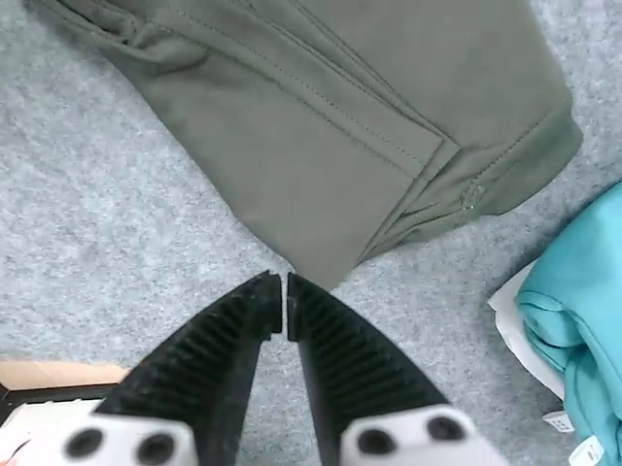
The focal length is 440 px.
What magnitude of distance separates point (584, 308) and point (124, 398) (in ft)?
0.54

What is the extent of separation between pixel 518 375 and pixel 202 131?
0.686 ft

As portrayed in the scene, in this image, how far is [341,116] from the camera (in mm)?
188

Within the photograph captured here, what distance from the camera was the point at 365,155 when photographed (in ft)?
0.63

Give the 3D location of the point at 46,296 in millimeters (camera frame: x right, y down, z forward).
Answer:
(-126, 34, 216)

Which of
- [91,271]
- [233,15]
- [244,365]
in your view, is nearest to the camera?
[244,365]

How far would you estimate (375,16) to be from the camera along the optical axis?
0.577ft

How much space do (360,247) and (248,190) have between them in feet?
0.19

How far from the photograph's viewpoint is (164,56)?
0.571 feet

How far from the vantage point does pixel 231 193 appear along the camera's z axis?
19.8cm

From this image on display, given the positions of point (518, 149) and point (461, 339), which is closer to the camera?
point (518, 149)

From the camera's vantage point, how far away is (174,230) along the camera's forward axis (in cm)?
20.6

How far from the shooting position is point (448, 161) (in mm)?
194

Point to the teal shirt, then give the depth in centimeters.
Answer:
[583,311], 16.8 centimeters

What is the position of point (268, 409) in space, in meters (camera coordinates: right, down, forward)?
(-0.020, 0.101, 0.246)

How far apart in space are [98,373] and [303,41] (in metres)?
0.19

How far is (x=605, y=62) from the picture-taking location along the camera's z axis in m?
0.19

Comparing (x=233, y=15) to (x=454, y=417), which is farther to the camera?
(x=233, y=15)
